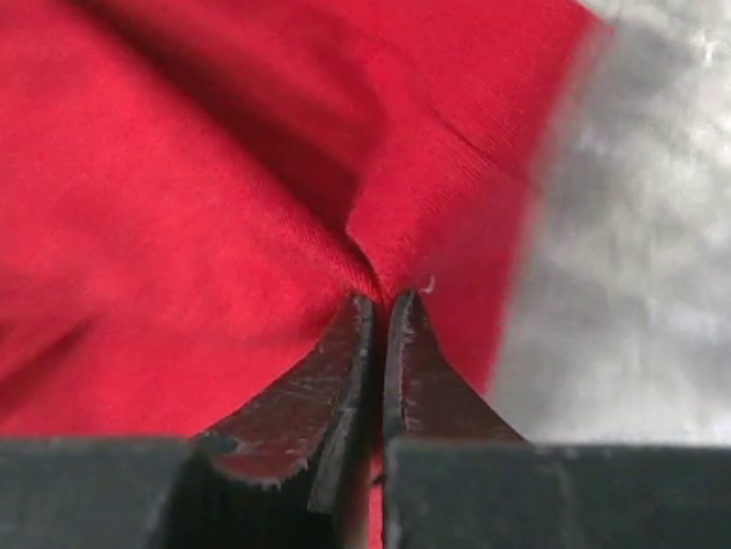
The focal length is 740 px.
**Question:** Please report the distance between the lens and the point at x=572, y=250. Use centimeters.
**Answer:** about 17.1 centimetres

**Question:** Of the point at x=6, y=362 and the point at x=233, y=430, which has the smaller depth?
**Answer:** the point at x=233, y=430

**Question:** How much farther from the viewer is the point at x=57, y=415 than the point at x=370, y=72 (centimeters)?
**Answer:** about 8.5 centimetres

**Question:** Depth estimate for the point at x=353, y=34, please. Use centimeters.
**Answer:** about 17.0 centimetres

